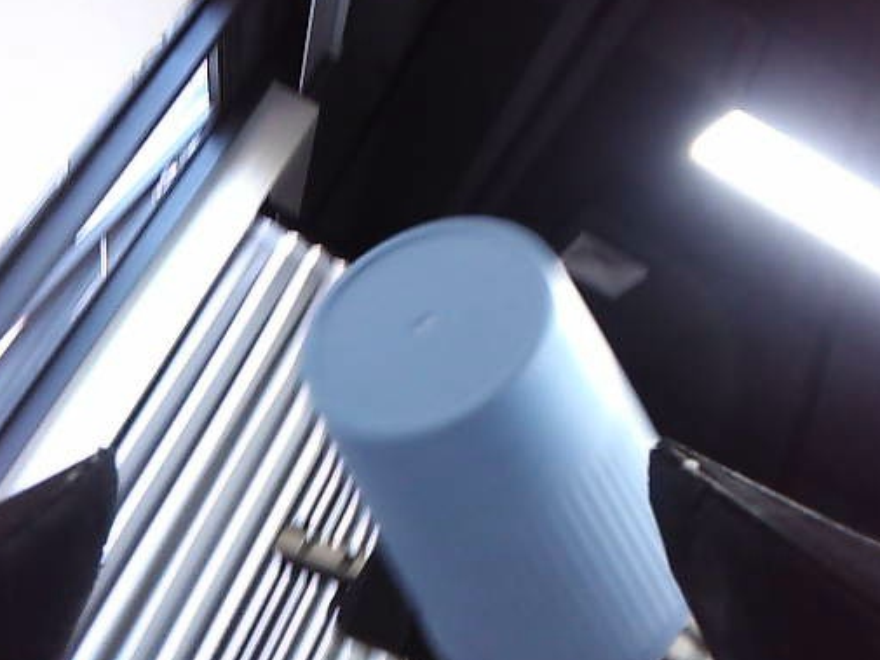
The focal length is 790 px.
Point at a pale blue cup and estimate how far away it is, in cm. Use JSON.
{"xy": [488, 424], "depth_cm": 15.5}
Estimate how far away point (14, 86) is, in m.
1.272
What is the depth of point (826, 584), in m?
0.089
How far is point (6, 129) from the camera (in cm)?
128.5
